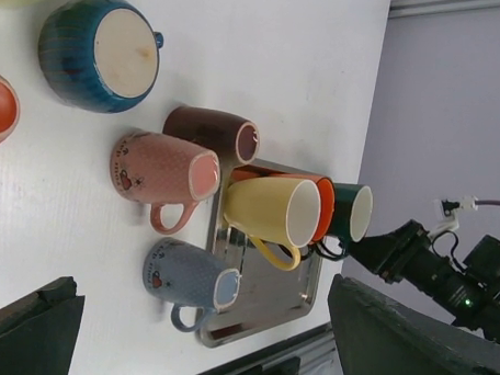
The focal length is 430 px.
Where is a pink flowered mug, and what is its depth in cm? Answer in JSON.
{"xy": [159, 170], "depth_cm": 37.1}
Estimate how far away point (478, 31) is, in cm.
83.4
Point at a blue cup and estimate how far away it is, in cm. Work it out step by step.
Location: (99, 44)
Edge pixels: (39, 37), (158, 67)
Size in pixels = sqrt((158 - 39)^2 + (67 - 37)^2) = 123 px
Real size ≈ 9.0 cm
Depth = focal length * real size / size in pixels = 430 * 9.0 / 123 = 31.5 cm
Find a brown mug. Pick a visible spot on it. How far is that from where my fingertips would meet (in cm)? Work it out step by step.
Where the fingertips would meet: at (205, 284), depth ≈ 14.9 cm
Brown mug: at (220, 132), depth ≈ 41.3 cm
Ahead = object depth - fingertip depth = 41.3 - 14.9 = 26.4 cm
Right of the fingertips ≈ 1.2 cm
Down from the fingertips ≈ -11.6 cm
Distance = sqrt(ahead^2 + right^2 + down^2) = sqrt(26.4^2 + 1.2^2 + (-11.6)^2) = 28.9 cm
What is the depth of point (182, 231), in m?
0.500
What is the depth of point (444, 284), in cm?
60.8
